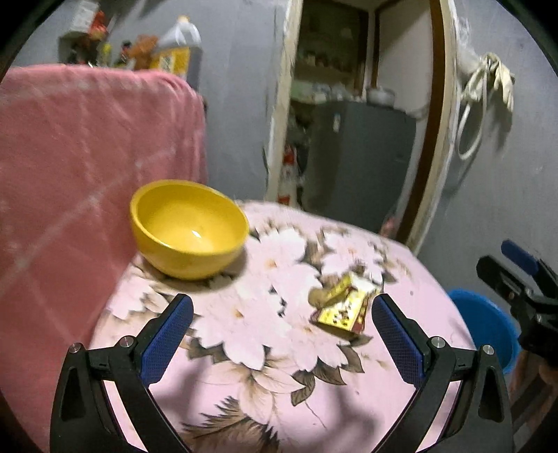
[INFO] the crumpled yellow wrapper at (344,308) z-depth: 21.0 cm
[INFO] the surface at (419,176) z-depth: 83.6 cm
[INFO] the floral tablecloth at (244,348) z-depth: 16.8 cm
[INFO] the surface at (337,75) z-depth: 151.7 cm
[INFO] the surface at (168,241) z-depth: 25.1 cm
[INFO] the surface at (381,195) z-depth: 116.2 cm
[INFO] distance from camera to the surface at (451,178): 71.5 cm
